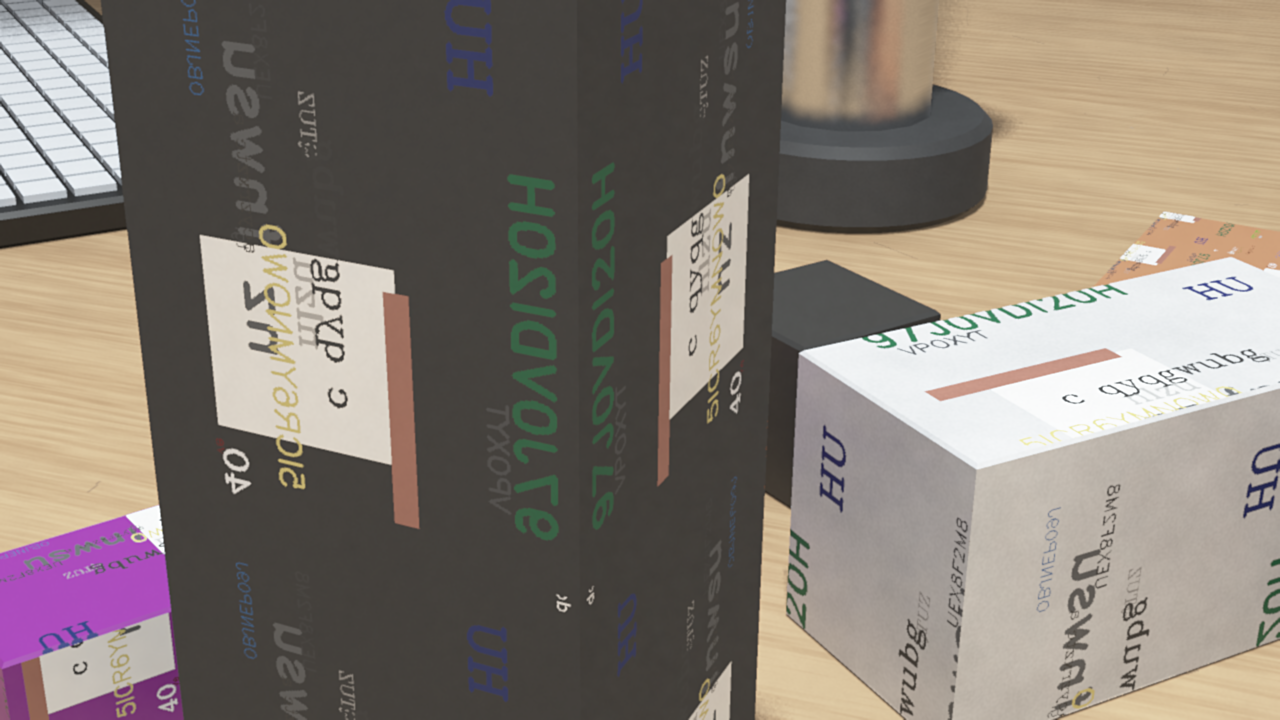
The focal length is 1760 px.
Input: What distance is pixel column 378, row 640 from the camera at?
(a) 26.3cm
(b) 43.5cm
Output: a
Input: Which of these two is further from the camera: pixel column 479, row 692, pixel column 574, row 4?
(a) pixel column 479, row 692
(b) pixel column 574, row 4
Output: a
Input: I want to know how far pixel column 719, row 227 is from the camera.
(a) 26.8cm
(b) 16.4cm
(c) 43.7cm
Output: a
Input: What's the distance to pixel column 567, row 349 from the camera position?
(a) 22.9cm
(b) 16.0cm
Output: a
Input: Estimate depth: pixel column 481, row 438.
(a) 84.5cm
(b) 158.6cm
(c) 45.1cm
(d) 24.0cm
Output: d
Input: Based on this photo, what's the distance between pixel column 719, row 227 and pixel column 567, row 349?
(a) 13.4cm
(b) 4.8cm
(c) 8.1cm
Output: b
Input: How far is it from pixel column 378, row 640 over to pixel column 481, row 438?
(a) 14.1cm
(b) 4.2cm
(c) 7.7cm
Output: b
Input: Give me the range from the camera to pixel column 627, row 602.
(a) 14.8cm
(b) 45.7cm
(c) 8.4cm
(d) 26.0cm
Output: d
